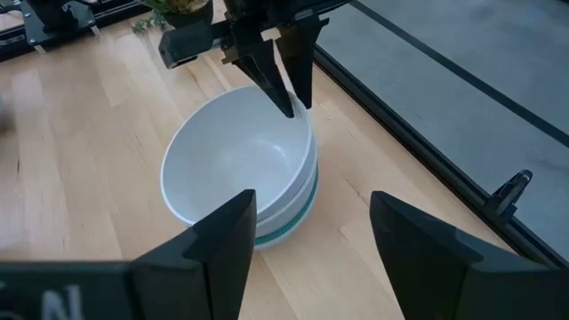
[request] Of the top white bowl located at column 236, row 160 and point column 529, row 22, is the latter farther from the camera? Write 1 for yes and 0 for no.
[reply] 1
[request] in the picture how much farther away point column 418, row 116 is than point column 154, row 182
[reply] Approximately 1.206 m.
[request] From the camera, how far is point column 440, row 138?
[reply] I'd estimate 1.508 m.
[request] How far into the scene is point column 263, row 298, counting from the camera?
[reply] Approximately 0.306 m.
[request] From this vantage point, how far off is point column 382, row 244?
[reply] 0.094 m.
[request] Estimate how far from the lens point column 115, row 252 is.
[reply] About 0.341 m.
